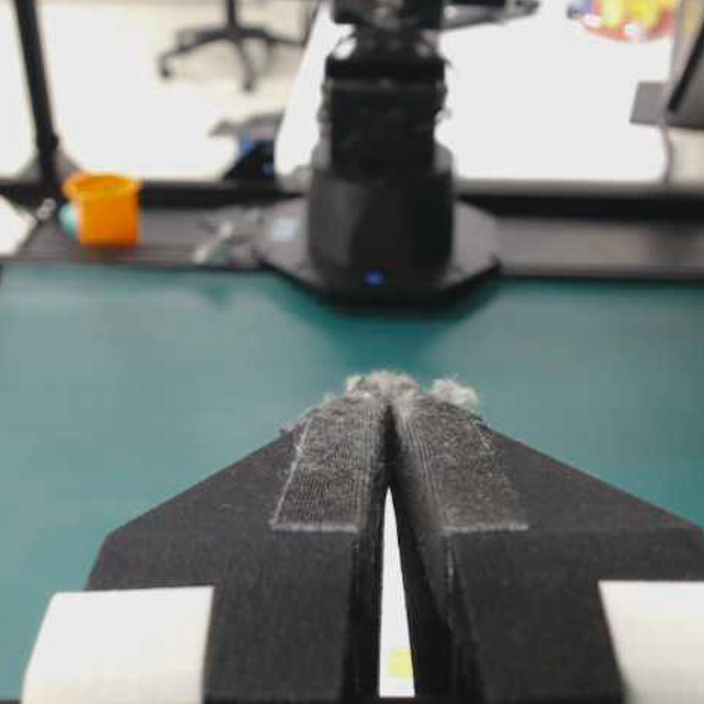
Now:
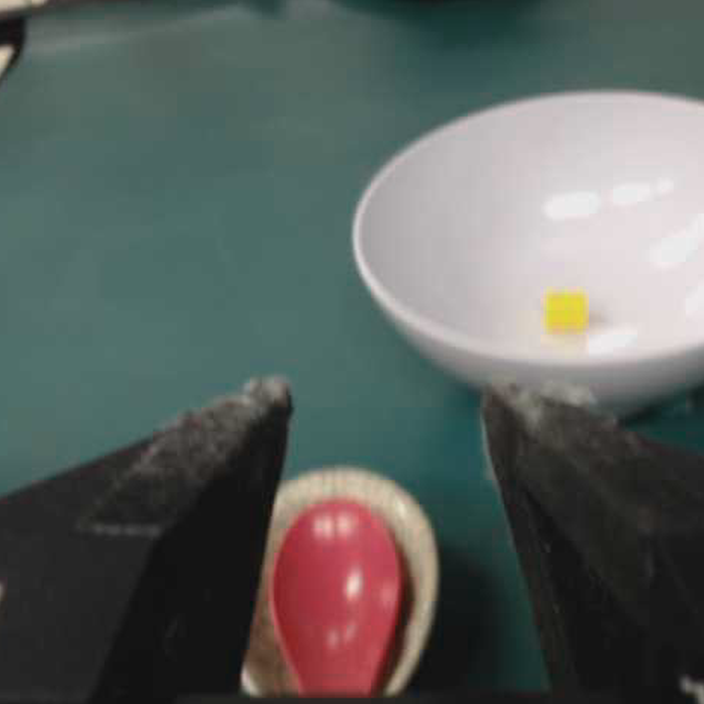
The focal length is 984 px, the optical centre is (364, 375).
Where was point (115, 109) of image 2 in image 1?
[69, 371]
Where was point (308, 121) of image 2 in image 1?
[231, 418]
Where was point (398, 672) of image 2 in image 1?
out of view
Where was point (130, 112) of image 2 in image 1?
[82, 377]
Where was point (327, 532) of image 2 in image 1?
out of view
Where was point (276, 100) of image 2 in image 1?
[208, 390]
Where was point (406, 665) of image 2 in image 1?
out of view
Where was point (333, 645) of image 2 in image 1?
out of view
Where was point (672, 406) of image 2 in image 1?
out of view
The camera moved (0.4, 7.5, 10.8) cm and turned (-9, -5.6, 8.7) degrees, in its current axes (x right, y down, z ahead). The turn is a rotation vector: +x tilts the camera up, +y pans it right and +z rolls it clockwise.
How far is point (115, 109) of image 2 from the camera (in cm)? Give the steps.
In image 1: (69, 371)
Lens distortion: small
Without the rotation = (69, 371) rotated by (9, 5.6, -8.7) degrees = (160, 255)
Shift in y = 255 − 109 = 146 px
Pixels from centre = 255 − 375 = -120 px
Depth = (focal length × move down − pixels from centre × move ahead) / shift = (984 × 7.5 − (-120) × 10.8) / 146 = (7380 − (-1296)) / 146 = 8676 / 146 = 59.4 cm
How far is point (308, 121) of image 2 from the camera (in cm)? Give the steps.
In image 1: (231, 418)
Lens distortion: small
Without the rotation = (231, 418) rotated by (9, 5.6, -8.7) degrees = (324, 276)
Shift in y = 276 − 121 = 155 px
Pixels from centre = 276 − 375 = -99 px
Depth = (focal length × move down − pixels from centre × move ahead) / shift = (984 × 7.5 − (-99) × 10.8) / 155 = (7380 − (-1069.2)) / 155 = 8449.2 / 155 = 54.5 cm
